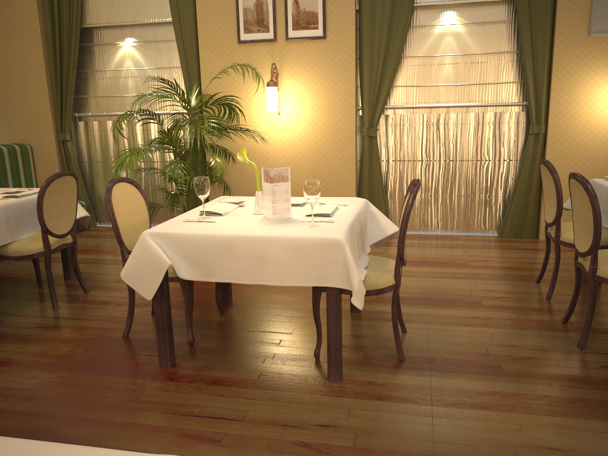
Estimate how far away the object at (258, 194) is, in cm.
299.6
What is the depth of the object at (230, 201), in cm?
336.0
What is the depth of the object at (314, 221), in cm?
274.8
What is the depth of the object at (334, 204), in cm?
320.0
